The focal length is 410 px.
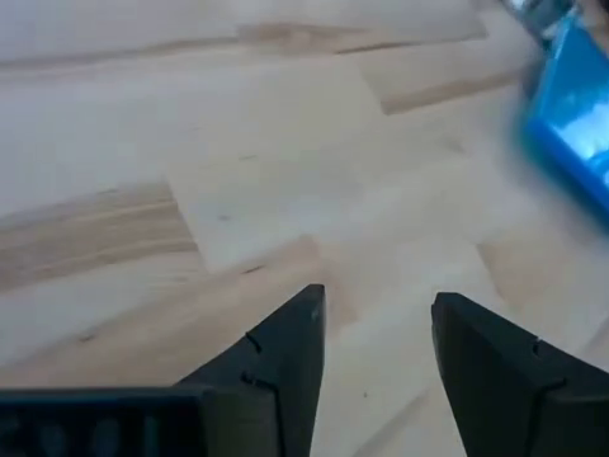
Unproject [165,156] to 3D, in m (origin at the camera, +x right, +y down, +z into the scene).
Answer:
(-0.059, -0.031, 0.182)

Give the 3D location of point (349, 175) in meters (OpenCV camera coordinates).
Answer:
(0.026, -0.029, 0.228)

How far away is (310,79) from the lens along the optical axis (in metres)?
0.236

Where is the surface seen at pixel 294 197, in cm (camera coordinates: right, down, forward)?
(-0.4, -1.5, 20.6)

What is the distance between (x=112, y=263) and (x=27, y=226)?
0.029m

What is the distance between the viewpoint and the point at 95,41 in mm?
184

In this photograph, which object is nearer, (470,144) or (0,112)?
(0,112)

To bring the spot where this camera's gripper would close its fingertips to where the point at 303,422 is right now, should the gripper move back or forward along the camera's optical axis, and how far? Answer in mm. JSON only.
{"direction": "back", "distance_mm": 30}

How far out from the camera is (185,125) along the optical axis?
191 mm

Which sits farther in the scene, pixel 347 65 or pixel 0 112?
pixel 347 65

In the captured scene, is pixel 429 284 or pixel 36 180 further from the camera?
pixel 429 284

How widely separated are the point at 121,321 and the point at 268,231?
2.79 inches

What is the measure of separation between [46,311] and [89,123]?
7.4 cm

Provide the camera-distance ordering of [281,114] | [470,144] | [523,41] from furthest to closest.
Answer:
[523,41], [470,144], [281,114]

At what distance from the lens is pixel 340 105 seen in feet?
0.790

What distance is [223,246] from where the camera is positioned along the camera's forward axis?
0.181 m

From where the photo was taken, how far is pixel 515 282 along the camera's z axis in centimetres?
26.4

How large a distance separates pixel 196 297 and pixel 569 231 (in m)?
0.285

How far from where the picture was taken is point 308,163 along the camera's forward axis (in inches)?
8.54

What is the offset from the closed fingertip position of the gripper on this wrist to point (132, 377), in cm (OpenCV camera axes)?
(-8.1, 3.3, 4.3)

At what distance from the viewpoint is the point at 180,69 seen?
0.651 ft

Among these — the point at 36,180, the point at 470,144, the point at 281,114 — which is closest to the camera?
the point at 36,180

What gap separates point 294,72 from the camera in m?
0.231

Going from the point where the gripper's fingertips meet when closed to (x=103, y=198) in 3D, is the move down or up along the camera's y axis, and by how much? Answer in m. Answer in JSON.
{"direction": "up", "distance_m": 0.032}

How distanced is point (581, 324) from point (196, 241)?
26.3 cm

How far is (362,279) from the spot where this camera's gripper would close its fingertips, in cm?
10.3

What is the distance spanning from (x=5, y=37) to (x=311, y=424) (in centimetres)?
18.1
